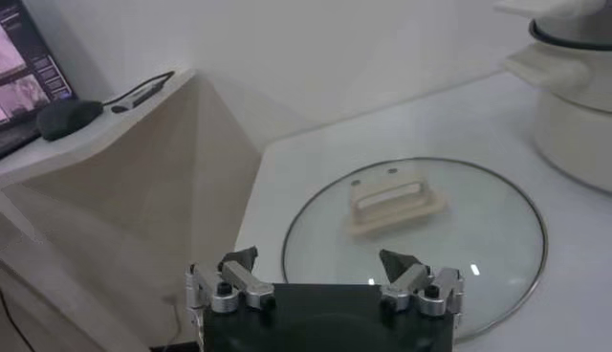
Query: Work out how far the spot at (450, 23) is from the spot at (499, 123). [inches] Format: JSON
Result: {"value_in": 8.6}
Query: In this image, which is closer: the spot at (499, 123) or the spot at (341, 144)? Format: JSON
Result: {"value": "spot at (499, 123)"}
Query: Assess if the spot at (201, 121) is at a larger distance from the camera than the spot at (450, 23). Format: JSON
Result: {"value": true}
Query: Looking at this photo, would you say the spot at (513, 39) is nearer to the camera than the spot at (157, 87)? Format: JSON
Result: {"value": false}
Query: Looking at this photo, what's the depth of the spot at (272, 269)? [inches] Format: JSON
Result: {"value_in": 15.1}
